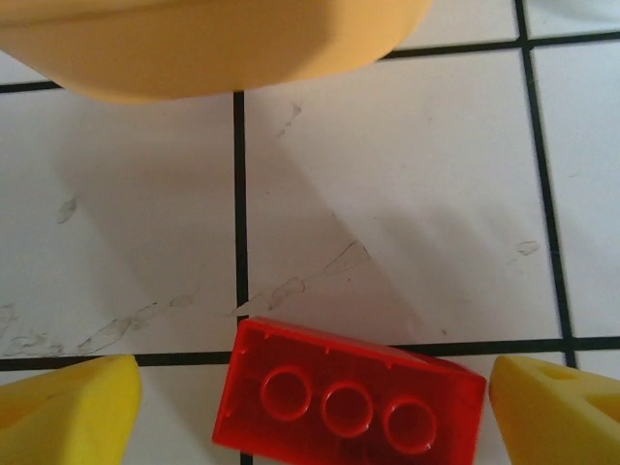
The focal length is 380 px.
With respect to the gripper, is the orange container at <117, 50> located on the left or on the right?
Left.
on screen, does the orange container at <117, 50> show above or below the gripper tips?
The orange container at <117, 50> appears above the gripper tips in the picture.
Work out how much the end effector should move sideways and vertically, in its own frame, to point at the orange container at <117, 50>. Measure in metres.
Move 0.048 m left and 0.071 m up.
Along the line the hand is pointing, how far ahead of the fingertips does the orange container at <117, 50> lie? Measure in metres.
The orange container at <117, 50>: 0.034 m.
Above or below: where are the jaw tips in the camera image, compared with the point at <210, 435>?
In the camera image, the jaw tips are above the point at <210, 435>.
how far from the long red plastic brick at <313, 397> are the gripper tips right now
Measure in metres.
roughly 0.009 m
